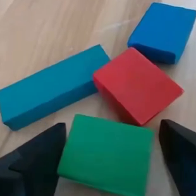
Measure the width of the green block near (107,154) from the image.
3.4 cm.
